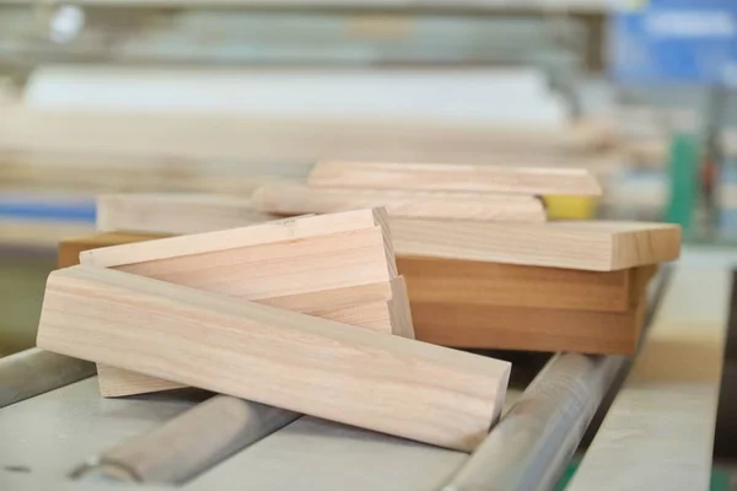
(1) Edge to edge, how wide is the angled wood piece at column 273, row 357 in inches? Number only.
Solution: 2.3
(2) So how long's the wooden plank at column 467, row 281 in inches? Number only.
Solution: 16.1
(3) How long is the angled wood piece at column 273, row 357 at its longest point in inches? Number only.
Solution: 11.5
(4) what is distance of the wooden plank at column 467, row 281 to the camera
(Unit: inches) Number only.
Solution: 49.4
